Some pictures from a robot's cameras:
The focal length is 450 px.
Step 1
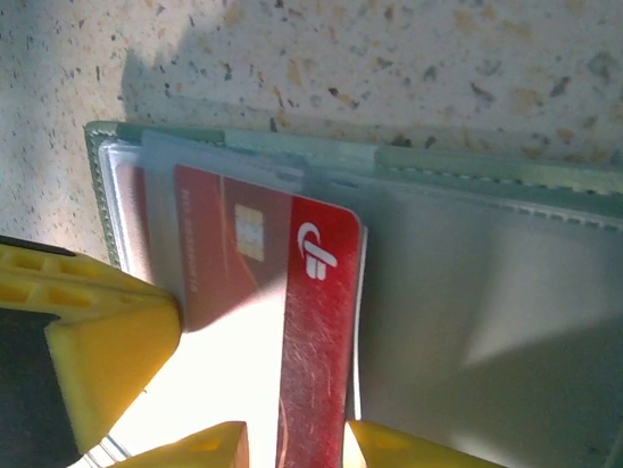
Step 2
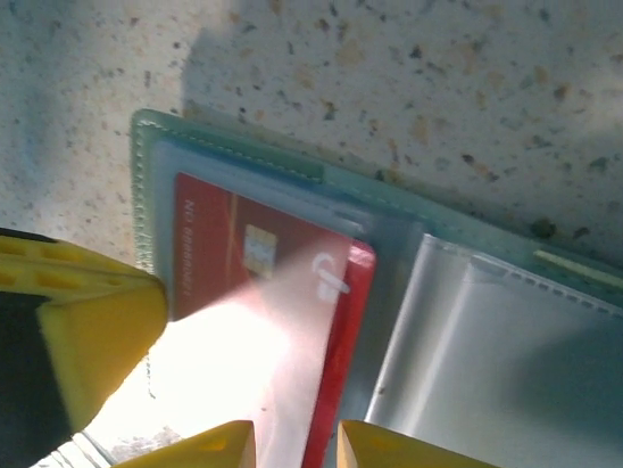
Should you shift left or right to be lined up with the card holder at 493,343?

Looks like right.

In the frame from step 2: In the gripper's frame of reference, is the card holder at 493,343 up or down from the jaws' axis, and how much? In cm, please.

The card holder at 493,343 is 2.8 cm up.

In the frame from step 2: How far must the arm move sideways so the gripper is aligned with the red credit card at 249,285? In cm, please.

Looks like 1.1 cm left.

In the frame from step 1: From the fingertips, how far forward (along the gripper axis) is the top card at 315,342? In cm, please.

Looks like 1.0 cm.

